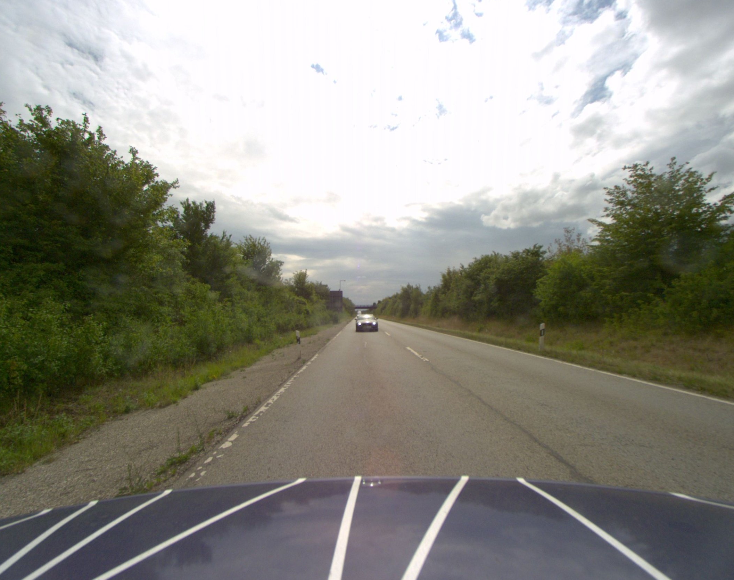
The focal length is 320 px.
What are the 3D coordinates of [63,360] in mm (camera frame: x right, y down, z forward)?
(-5693, 1323, 5663)

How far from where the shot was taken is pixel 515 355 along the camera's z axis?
11022 millimetres

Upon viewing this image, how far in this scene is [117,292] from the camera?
392 inches

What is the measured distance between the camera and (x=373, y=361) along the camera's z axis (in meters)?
10.3

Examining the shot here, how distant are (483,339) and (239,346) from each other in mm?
12933

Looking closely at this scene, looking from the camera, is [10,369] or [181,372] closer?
[10,369]

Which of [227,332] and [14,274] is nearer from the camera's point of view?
[14,274]

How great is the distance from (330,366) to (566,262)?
13.9m

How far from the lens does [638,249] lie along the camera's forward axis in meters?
13.8

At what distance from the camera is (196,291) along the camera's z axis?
44.5 ft

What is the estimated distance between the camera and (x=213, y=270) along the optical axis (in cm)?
1755

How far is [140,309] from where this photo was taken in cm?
997

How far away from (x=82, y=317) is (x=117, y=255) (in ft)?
8.14

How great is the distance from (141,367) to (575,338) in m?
16.1

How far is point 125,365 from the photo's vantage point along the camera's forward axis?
24.4 ft

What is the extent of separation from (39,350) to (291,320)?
18.2 meters

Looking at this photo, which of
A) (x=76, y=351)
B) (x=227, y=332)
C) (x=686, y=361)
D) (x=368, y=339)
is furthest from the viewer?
(x=368, y=339)

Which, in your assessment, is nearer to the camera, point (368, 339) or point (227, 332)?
point (227, 332)

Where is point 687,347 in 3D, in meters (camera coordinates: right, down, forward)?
(9.62, 1.77, 9.68)

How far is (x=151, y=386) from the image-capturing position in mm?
7466

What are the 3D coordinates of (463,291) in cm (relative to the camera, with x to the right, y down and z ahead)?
(944, 21, 3156)

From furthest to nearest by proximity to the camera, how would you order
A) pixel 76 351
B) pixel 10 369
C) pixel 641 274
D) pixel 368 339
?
pixel 368 339 → pixel 641 274 → pixel 76 351 → pixel 10 369

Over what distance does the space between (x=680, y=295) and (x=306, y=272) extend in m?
47.4
